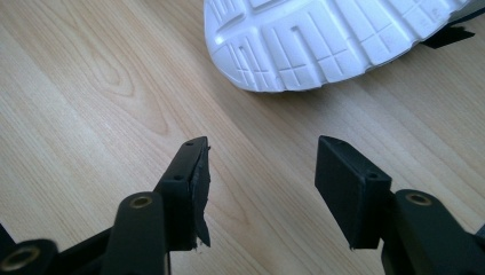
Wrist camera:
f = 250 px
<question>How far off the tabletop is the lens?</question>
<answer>roughly 166 mm</answer>
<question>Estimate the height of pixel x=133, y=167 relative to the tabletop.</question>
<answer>roughly 0 mm</answer>
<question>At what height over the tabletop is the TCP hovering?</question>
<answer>roughly 53 mm</answer>
